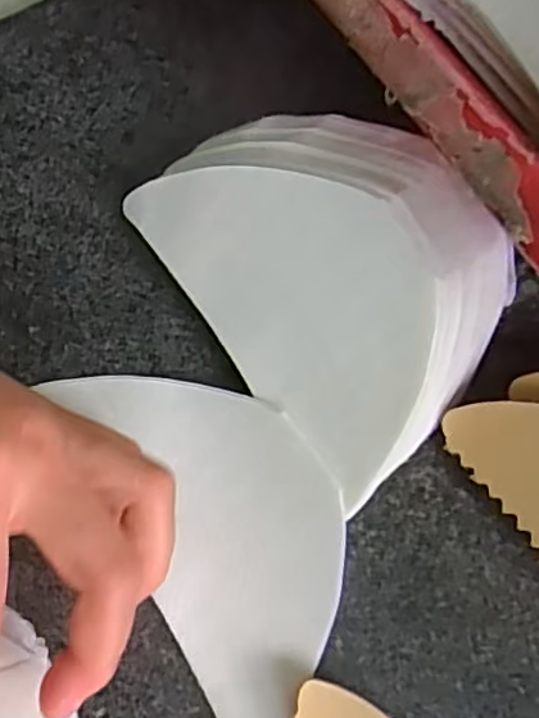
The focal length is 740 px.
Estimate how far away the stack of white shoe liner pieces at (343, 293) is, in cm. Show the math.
Edge pixels: (200, 143), (427, 437)
Real span: about 14.0 cm
Apparent span = sqrt((427 - 200)^2 + (437 - 143)^2) = 371 px
Depth = focal length * real span / apparent span = 740 * 14.0 / 371 = 27.9 cm
